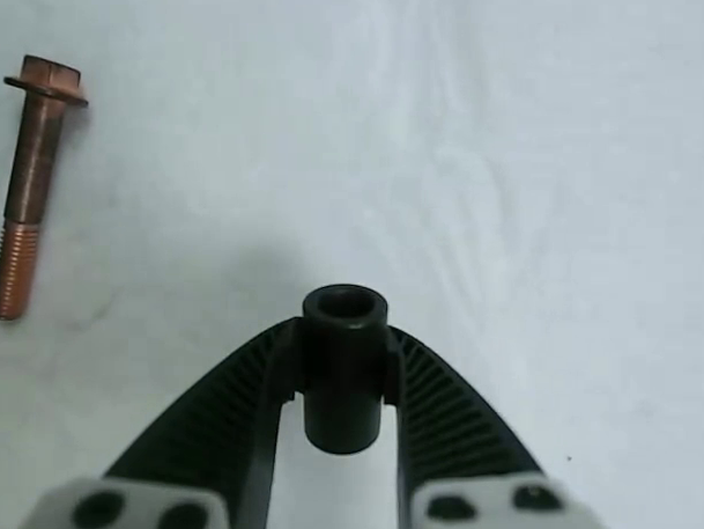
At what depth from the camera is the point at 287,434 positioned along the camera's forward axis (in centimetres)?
15.6

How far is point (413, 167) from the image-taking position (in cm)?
15.0

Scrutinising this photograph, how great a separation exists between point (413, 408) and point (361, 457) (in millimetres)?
65

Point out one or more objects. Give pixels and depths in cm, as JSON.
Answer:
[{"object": "single bolt", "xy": [31, 182], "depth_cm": 14.5}, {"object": "held sleeve", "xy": [346, 387], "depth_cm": 12.1}]

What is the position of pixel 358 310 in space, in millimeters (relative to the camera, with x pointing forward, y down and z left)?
(128, 11, -2)

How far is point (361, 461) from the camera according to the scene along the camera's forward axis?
156mm

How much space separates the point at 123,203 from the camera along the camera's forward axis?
6.06 inches

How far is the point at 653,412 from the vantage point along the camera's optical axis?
15.0 cm

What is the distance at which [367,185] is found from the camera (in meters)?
0.151

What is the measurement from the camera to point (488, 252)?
0.150 metres

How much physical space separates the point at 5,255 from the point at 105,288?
27 millimetres

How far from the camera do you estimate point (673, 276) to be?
0.148 metres

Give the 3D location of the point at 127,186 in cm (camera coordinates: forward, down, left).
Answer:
(15.4, -2.3, 6.5)

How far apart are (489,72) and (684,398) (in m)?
0.110

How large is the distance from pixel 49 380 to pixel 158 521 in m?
0.109
